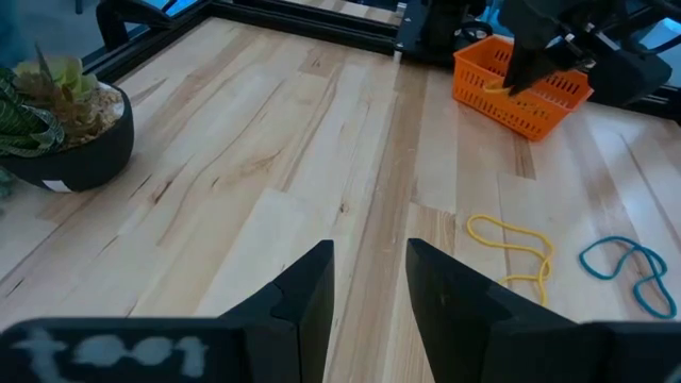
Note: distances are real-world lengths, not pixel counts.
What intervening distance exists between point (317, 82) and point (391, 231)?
0.249 meters

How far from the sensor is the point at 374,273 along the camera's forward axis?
0.881 ft

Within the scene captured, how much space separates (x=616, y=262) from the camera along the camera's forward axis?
0.998ft

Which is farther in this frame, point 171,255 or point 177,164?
point 177,164

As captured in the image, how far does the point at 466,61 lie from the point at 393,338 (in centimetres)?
33.7

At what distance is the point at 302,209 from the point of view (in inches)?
11.97

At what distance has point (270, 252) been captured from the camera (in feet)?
0.888

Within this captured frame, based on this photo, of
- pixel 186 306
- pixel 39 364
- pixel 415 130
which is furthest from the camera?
pixel 415 130

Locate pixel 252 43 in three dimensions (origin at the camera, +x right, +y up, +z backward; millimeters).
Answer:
(-133, 225, -509)

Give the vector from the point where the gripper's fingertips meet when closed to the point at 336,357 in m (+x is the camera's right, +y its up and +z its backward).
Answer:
(-0.014, -0.087, -0.113)

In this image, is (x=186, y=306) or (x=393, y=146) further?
(x=393, y=146)

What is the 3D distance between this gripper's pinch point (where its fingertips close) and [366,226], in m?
0.191

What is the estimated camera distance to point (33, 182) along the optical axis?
0.852 feet

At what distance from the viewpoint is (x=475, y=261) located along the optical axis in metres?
0.288

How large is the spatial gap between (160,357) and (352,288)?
9.06 inches

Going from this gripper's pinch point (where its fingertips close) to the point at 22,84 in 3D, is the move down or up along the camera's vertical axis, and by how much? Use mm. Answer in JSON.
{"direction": "up", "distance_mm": 90}

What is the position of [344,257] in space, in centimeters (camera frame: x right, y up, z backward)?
(0.1, -5.0, -27.5)

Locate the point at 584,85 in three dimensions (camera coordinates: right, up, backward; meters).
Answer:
(0.300, 0.136, -0.424)

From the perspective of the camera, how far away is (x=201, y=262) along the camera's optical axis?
0.258 m

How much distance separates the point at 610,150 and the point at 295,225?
0.404 metres

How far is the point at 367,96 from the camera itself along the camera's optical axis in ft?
1.456

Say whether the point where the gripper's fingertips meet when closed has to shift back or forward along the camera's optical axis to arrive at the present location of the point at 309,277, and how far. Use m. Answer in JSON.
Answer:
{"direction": "back", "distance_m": 0.032}

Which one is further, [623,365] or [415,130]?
[415,130]

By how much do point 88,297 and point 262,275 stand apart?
0.377 feet

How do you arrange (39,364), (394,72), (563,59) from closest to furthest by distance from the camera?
(39,364), (563,59), (394,72)

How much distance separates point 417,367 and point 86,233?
26.2 cm

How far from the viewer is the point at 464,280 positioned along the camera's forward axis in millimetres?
76
